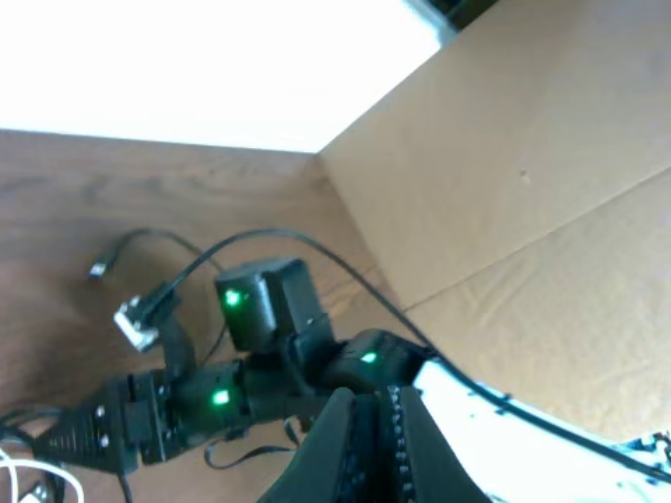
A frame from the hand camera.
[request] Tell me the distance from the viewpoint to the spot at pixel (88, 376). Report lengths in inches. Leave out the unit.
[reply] 18.2
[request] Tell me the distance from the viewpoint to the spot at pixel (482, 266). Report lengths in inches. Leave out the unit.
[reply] 34.8
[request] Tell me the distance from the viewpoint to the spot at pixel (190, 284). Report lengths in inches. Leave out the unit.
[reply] 24.0
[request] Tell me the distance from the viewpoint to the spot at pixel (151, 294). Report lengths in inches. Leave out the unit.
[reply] 15.1
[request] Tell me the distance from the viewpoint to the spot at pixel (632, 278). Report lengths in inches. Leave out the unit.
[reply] 29.3
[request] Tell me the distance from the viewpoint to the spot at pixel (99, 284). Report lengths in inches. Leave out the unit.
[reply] 20.5
